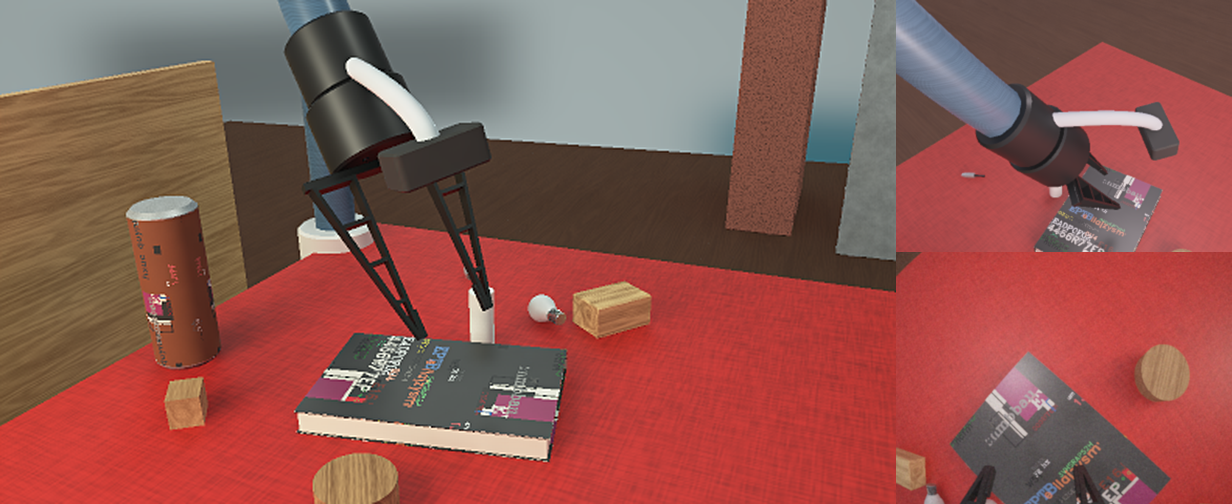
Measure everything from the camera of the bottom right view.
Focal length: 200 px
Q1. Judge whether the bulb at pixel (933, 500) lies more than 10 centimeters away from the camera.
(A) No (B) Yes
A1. (B)

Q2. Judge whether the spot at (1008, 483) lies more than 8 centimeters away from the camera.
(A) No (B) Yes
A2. (B)

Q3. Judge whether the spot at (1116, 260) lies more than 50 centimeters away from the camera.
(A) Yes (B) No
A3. (B)

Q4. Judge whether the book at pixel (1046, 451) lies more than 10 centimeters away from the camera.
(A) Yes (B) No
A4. (A)

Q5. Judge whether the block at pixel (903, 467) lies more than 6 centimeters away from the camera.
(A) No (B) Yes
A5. (B)

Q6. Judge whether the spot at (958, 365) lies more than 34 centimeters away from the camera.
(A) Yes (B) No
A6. (B)

